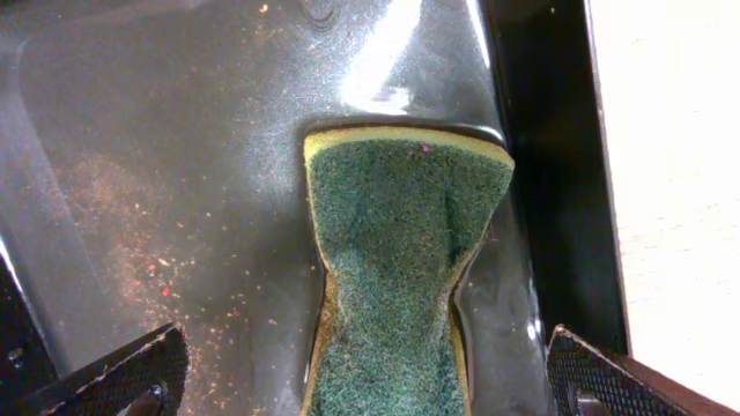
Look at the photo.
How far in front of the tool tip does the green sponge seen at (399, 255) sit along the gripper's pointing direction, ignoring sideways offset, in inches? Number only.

0.7

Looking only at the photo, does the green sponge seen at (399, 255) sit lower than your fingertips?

no

